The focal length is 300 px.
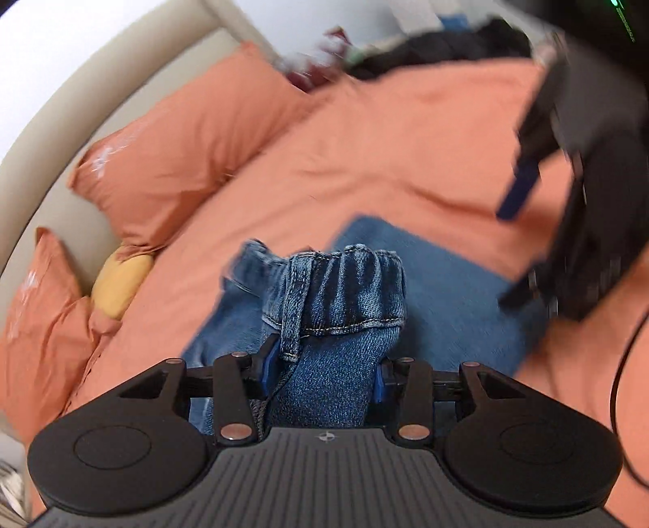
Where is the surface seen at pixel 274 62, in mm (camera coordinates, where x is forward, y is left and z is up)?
(848, 182, 724)

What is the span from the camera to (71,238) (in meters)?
0.65

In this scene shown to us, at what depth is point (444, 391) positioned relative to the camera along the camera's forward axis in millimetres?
85

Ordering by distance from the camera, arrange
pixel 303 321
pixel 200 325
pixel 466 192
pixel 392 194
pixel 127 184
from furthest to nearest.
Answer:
1. pixel 127 184
2. pixel 200 325
3. pixel 392 194
4. pixel 466 192
5. pixel 303 321

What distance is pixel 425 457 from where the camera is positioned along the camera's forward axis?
51 mm

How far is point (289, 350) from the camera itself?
130mm

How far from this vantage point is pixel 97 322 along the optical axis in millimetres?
561

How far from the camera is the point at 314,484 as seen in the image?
1.79 inches

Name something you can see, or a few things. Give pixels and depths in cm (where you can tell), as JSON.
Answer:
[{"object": "thin black cable", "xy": [616, 386]}, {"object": "beige headboard", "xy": [61, 134]}, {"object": "small yellow pillow", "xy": [121, 284], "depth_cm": 59.9}]

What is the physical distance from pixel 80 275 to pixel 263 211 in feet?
2.26

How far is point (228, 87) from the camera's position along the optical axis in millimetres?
640

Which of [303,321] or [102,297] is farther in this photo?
[102,297]

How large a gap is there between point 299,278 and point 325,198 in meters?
0.28

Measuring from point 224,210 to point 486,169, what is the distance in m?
0.48

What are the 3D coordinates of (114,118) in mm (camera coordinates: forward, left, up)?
(676, 671, 479)

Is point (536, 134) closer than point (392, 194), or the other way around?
point (536, 134)

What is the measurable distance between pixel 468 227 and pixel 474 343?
118 millimetres

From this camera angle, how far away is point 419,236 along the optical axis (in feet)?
0.88
